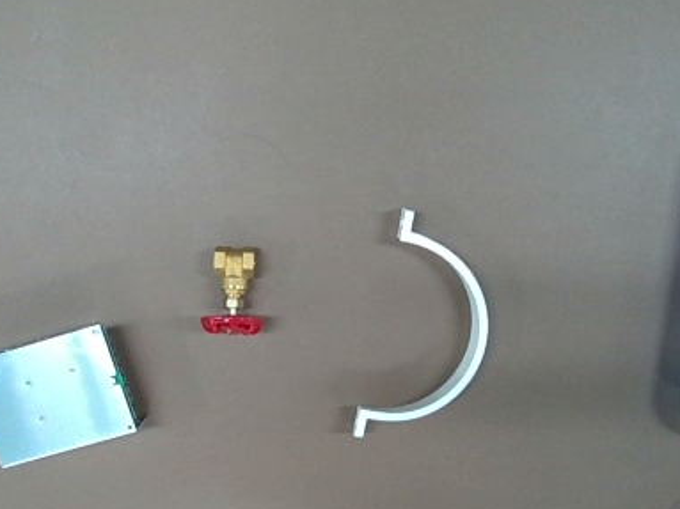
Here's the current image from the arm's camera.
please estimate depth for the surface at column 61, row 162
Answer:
Approximately 579 mm
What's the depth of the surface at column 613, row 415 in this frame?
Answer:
Approximately 624 mm
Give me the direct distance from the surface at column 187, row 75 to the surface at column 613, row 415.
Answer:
Approximately 473 mm
